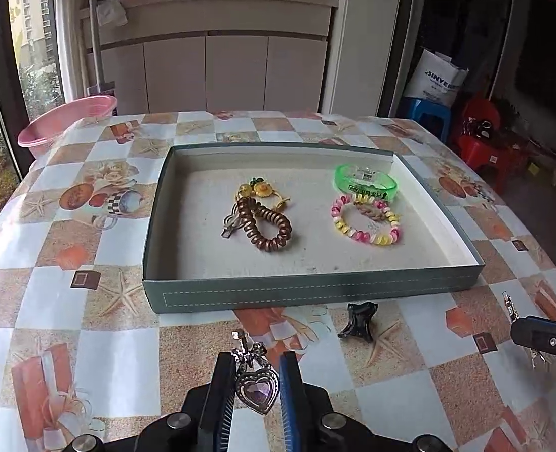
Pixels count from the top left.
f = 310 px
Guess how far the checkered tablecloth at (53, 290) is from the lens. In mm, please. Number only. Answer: 205
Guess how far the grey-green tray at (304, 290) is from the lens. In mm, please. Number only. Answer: 217
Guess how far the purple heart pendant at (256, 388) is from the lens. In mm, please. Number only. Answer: 123
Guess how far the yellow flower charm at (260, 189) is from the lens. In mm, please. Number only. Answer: 324
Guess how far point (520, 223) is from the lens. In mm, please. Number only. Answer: 375
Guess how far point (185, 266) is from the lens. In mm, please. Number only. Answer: 247
